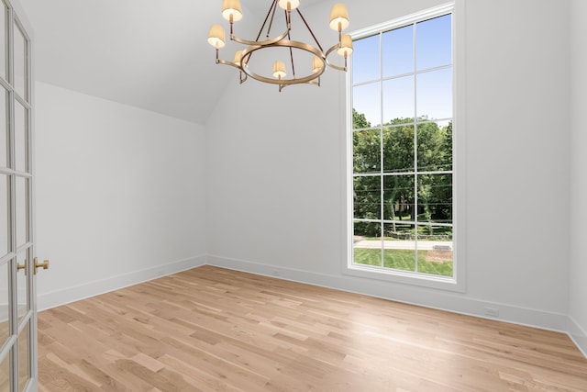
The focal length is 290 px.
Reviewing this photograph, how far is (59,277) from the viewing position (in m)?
3.28

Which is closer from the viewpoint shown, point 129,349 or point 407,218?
point 129,349

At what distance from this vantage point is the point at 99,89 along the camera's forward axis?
3.59m

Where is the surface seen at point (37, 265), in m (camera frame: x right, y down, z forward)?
(-1.30, 0.35, 1.47)

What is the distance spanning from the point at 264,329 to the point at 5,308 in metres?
1.88

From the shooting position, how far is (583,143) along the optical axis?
223 centimetres

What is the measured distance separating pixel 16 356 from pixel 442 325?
2990 mm

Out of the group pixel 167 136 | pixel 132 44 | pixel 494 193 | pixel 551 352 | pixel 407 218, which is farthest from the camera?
pixel 407 218

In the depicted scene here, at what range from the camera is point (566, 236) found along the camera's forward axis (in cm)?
252

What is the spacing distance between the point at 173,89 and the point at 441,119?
142 inches

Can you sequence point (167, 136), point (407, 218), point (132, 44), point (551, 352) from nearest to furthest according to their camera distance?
point (551, 352), point (132, 44), point (167, 136), point (407, 218)

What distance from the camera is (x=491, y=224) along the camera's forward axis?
282 centimetres

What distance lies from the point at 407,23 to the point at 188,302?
403 centimetres

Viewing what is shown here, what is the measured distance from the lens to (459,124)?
293 centimetres

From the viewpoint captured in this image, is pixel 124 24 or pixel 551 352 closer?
pixel 551 352

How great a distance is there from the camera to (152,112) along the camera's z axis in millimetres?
4316

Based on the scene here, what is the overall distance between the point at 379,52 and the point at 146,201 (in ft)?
12.3

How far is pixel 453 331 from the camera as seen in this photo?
101 inches

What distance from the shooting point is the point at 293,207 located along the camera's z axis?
4094 millimetres

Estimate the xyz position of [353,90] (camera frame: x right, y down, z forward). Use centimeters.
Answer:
(76, -133, 366)

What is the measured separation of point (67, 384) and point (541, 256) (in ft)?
12.6

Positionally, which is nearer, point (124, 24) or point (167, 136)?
point (124, 24)

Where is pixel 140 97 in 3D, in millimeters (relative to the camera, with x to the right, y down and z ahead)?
(-2117, -1360, 4023)
